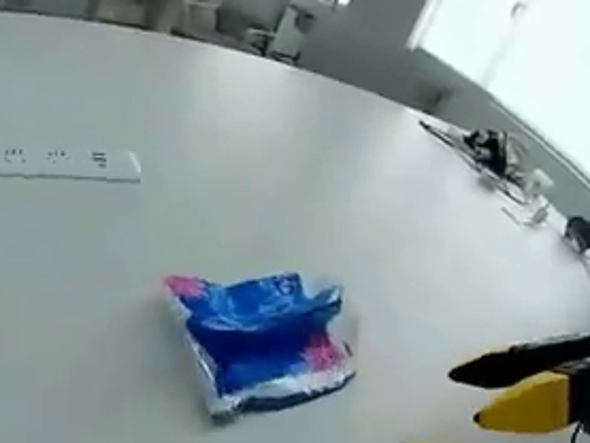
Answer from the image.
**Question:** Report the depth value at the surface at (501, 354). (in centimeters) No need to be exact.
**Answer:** about 27 cm

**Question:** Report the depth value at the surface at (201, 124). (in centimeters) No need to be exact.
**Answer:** about 58 cm

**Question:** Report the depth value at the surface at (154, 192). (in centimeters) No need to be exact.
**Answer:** about 40 cm

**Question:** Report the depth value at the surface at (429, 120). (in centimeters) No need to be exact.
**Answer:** about 146 cm

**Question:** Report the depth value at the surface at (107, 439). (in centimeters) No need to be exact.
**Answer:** about 20 cm

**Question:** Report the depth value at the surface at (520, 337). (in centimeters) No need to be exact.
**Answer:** about 52 cm

